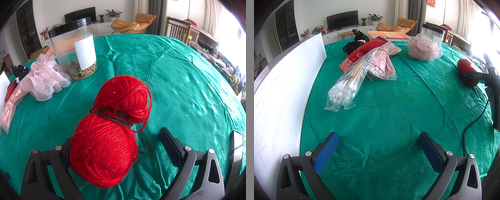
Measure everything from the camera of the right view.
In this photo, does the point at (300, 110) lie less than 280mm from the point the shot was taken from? Yes
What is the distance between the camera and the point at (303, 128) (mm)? 113mm
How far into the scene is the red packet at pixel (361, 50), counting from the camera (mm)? 190mm
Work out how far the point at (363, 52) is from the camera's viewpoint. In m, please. 0.193m
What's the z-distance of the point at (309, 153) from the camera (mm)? 61mm
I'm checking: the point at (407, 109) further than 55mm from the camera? Yes
